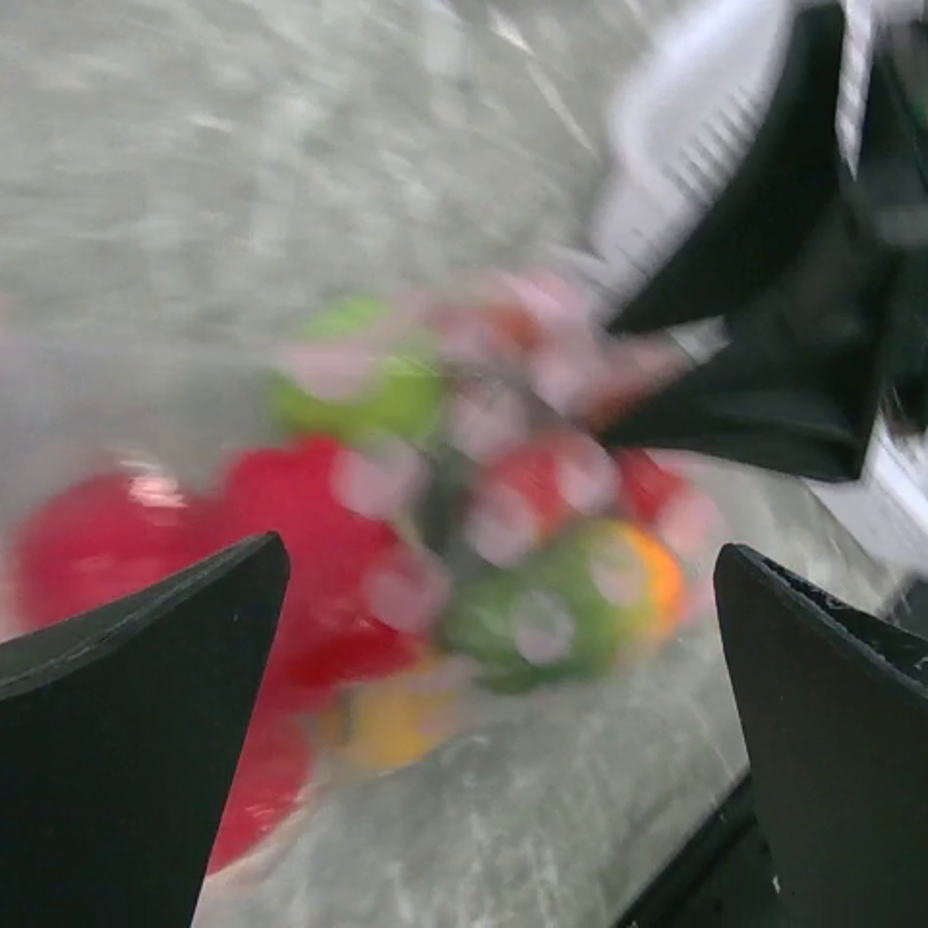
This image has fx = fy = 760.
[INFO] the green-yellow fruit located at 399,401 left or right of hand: Left
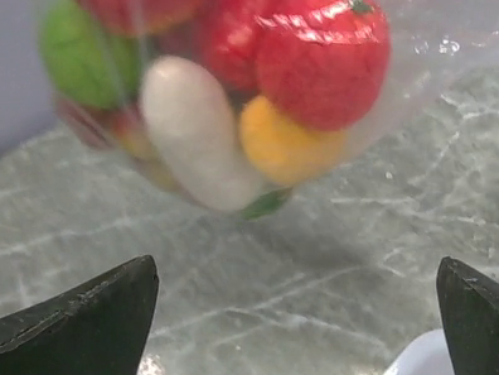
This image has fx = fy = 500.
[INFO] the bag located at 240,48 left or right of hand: Left
